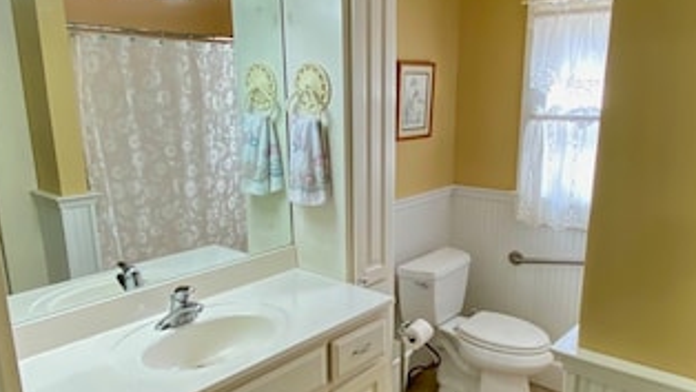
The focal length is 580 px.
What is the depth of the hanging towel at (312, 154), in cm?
209.4
